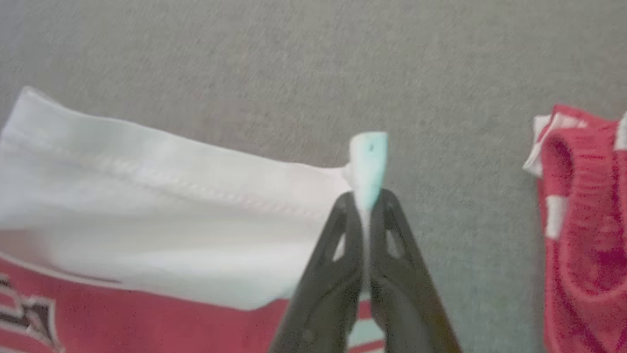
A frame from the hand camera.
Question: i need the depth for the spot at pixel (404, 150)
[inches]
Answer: 8.4 in

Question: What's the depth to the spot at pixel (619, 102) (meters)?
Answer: 0.207 m

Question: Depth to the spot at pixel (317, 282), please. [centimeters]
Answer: 7.6 cm

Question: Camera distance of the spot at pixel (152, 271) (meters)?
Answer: 0.143 m

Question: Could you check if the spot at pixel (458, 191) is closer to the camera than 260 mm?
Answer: yes

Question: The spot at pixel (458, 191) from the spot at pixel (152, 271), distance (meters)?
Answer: 0.135 m

